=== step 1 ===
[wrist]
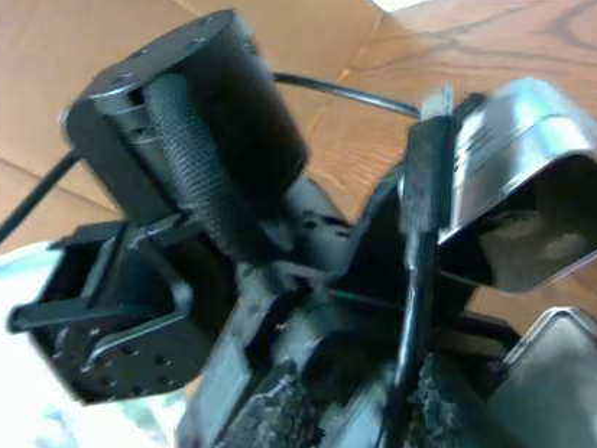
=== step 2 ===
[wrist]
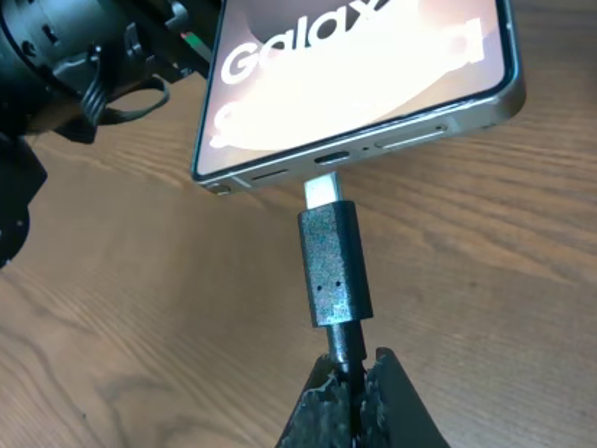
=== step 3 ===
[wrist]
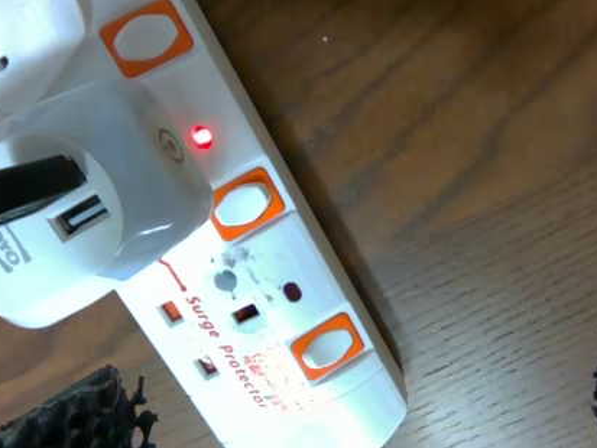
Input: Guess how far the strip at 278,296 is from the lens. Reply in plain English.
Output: The strip at 278,296 lies at roughly 15.2 cm from the camera.
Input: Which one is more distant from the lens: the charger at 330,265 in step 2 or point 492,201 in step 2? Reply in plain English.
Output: Between the charger at 330,265 in step 2 and point 492,201 in step 2, the greater distance from the camera belongs to point 492,201 in step 2.
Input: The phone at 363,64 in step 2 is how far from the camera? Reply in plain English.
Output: In camera coordinates, the phone at 363,64 in step 2 has a depth of 9.4 cm.
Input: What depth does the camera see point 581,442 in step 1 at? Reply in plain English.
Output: The distance from the camera to point 581,442 in step 1 is 8.1 cm.
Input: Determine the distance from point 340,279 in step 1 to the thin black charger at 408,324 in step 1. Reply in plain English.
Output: The estimated distance from the thin black charger at 408,324 in step 1 to point 340,279 in step 1 is 3.5 cm.
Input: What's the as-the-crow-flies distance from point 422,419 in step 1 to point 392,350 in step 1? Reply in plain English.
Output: Point 422,419 in step 1 and point 392,350 in step 1 are 3.8 cm apart.
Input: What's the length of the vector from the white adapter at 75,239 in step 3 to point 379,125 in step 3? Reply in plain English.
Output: The direct distance between the white adapter at 75,239 in step 3 and point 379,125 in step 3 works out to 9.7 cm.
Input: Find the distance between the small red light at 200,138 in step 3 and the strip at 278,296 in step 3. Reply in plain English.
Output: Measured in 3D, the distance from the small red light at 200,138 in step 3 to the strip at 278,296 in step 3 is 5.5 cm.
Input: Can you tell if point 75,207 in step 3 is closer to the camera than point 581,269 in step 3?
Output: yes
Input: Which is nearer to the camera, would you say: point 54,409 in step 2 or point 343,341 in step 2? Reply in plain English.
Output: Of the two, point 54,409 in step 2 and point 343,341 in step 2, the one nearest the camera is point 343,341 in step 2.
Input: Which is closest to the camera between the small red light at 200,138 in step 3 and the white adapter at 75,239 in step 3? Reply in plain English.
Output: Of the white adapter at 75,239 in step 3 and the small red light at 200,138 in step 3, the one nearer the lens is the white adapter.
